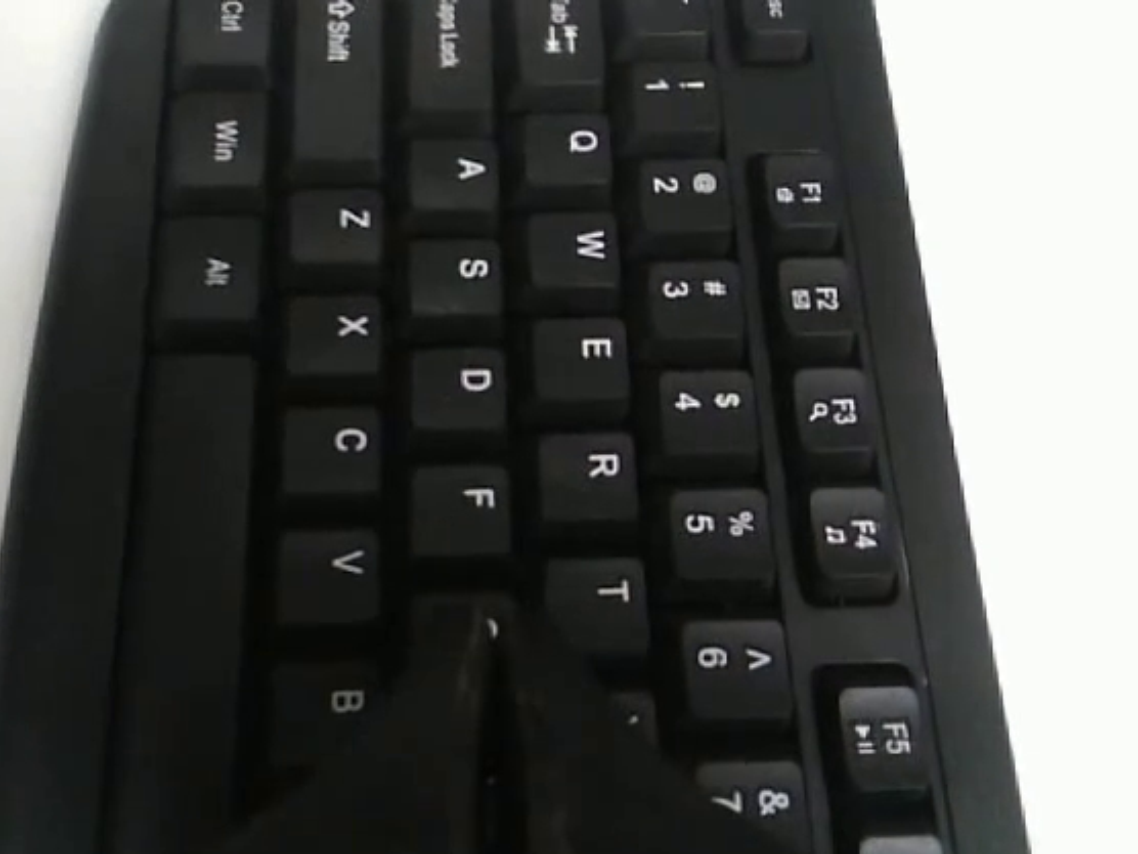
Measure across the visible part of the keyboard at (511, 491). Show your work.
Real size ≈ 14.2 cm
Endpoints: (13, 491), (958, 491)
Size in the image = 958 − 13 = 945 px
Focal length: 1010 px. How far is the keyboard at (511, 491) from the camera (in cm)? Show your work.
Depth = focal length × real size / size in the image = 1010 × 14.2 / 945 = 15.2 cm
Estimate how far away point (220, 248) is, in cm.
16.1
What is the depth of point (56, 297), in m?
0.162
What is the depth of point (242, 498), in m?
0.148
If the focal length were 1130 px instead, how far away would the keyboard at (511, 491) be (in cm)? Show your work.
Depth = focal length × real size / size in the image = 1130 × 14.2 / 945 = 17.0 cm
